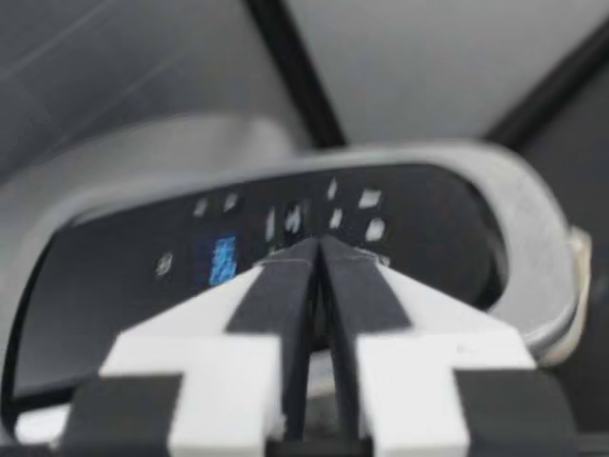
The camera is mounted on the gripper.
Determine the additional camera distance of the point at (390,28) over the point at (23,61). In cm, please. Number only.
Answer:
13.7
For this image, is the camera closer to the point at (175,241) or not, when compared with the point at (546,313)?
Answer:
Nope.
What's the distance from my viewpoint to the point at (305,125) in cm? Number only.
Answer:
44.1
Checking: how far is the point at (344,160) from my camera right now in cm? Number only.
Answer:
24.0
